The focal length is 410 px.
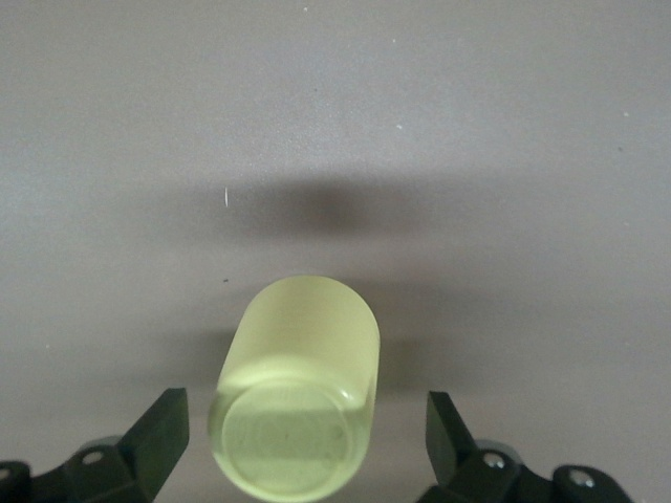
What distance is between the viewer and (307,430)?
13.3 cm

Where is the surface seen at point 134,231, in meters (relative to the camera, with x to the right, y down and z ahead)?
(-0.105, -0.011, 0.209)

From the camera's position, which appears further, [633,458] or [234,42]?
[633,458]

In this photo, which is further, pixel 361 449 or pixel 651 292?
pixel 651 292

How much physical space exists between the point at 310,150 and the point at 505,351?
0.15 metres

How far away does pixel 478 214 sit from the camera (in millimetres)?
205

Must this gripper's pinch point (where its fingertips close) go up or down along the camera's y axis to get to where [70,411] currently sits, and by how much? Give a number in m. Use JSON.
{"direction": "down", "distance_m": 0.030}

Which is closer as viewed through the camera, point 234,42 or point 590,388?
point 234,42

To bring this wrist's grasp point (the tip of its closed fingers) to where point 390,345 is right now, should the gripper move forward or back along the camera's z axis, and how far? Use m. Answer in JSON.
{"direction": "forward", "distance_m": 0.054}

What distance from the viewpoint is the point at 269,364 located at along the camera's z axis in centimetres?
13.5

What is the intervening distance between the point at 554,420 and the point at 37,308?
29.0 cm

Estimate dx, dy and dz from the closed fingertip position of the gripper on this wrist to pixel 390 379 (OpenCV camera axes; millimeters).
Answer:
(39, 9, 57)

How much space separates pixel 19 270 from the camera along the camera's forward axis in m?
0.21

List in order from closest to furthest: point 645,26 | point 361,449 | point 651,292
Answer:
point 361,449 < point 645,26 < point 651,292

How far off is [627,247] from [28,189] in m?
0.31

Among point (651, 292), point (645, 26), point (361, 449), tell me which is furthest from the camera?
point (651, 292)

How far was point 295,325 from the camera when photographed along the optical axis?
0.16 m

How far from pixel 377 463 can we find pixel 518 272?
0.434 ft

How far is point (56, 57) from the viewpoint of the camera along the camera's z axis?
194 millimetres

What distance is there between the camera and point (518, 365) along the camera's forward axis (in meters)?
0.22

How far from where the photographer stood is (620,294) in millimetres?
211

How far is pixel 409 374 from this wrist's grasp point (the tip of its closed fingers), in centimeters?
7.6

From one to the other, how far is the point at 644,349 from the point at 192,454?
256 mm

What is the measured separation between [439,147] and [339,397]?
0.426 feet

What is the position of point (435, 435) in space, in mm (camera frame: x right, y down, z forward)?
(33, 61, 135)

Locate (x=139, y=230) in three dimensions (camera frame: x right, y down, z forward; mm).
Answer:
(-102, -12, 209)

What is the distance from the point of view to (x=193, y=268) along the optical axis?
0.21 m
